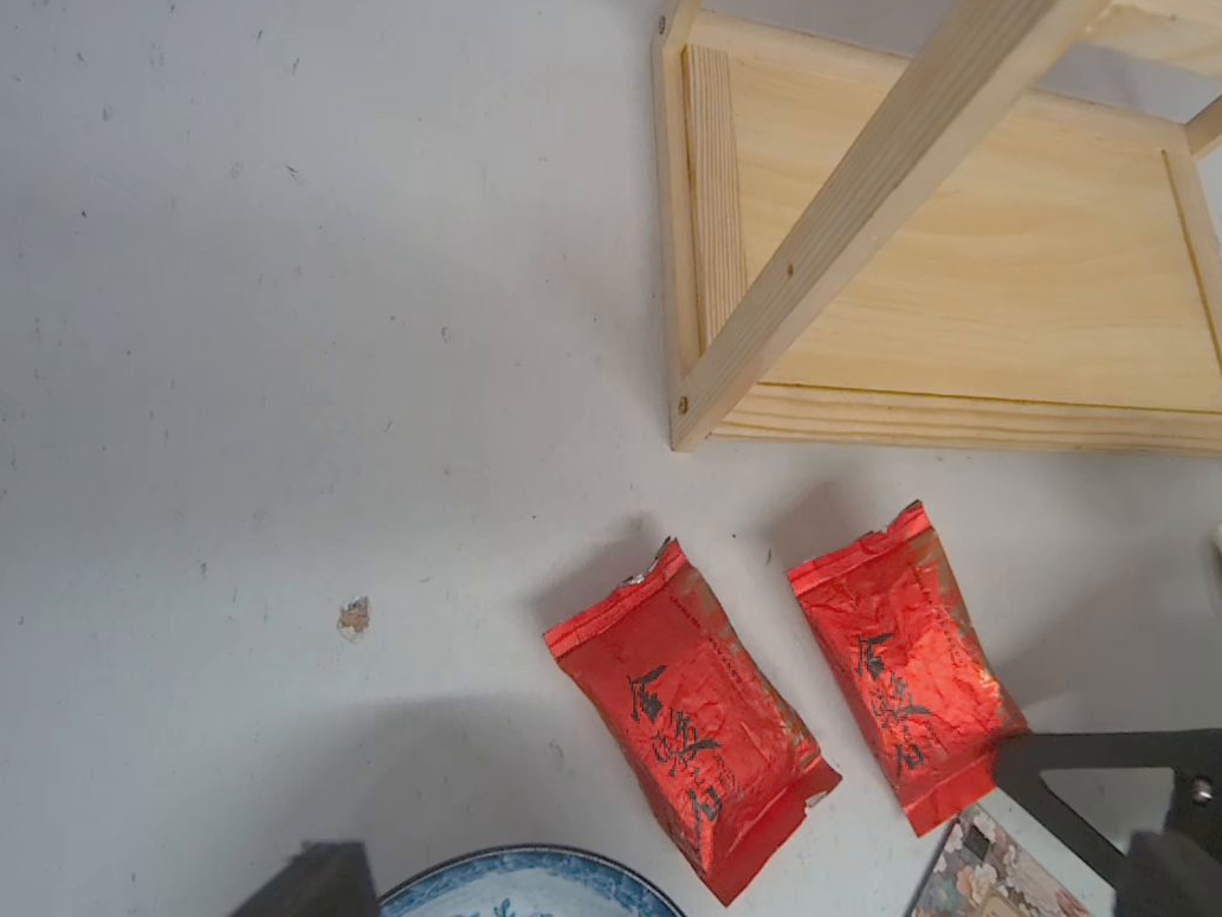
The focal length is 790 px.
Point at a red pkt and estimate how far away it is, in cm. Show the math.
Location: (723, 755)
Edge pixels: (633, 767), (763, 677)
Apparent size = sqrt((763 - 633)^2 + (767 - 677)^2) = 158 px
Real size: about 5.0 cm
Depth = focal length * real size / apparent size = 790 * 5.0 / 158 = 25.0 cm
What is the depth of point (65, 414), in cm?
24.5
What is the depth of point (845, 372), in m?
0.33
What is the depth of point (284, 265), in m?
0.28
